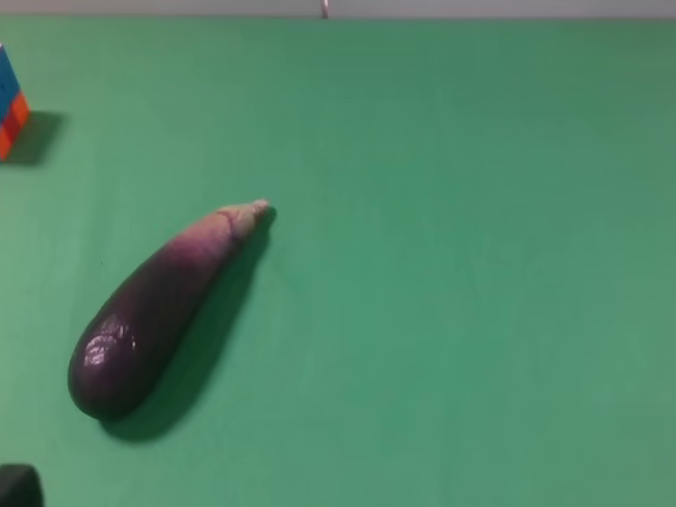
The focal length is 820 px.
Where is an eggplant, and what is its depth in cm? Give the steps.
Position in the image: (153, 324)
Edges: (128, 276), (193, 318)
Size in pixels = √((193 - 128)² + (318 - 276)²) = 77 px
True size ≈ 4.1 cm
Distance = focal length · true size / size in pixels = 820 · 4.1 / 77 = 43.7 cm
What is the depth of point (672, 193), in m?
0.50
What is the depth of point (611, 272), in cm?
46.1
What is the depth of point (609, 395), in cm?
40.7
